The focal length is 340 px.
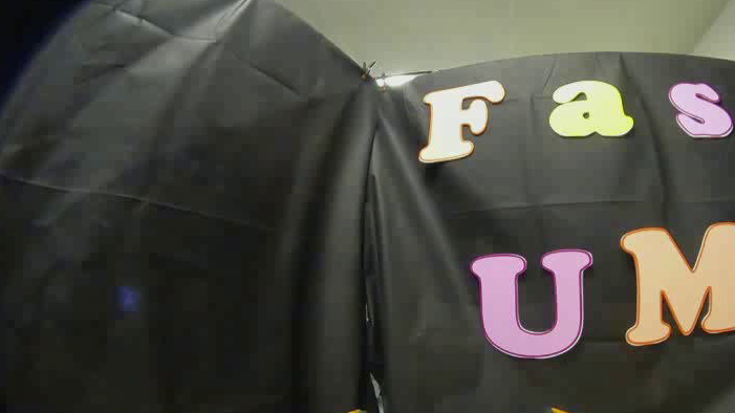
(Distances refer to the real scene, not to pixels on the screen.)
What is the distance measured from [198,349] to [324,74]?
2.705ft

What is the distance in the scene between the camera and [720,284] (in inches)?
16.83

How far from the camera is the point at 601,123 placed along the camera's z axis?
0.738 m

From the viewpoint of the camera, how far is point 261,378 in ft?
1.797

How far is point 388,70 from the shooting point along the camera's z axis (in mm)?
1324

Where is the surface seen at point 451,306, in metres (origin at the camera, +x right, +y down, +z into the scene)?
(0.215, 0.297, 0.818)

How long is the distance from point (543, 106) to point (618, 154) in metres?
0.282

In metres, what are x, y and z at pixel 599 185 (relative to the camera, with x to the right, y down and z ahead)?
(0.563, -0.086, 0.691)

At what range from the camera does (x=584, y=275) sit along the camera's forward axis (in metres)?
0.647

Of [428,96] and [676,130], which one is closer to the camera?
[676,130]

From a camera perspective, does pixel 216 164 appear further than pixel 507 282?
No

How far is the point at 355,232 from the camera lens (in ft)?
2.978

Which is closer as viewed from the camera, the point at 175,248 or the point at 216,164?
the point at 175,248

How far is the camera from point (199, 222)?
1.670 feet

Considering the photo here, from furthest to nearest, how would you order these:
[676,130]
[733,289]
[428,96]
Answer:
1. [428,96]
2. [676,130]
3. [733,289]

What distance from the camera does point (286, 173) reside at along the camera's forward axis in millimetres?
737

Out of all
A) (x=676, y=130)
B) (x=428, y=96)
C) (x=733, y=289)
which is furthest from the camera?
(x=428, y=96)

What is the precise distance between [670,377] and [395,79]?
4.795 ft

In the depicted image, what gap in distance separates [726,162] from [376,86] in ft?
3.897

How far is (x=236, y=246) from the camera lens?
579 mm

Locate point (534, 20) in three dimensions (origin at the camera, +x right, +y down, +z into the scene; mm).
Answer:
(787, -1230, 1428)

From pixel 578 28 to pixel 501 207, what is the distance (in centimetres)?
145.9

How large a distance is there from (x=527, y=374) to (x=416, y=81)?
115.3cm
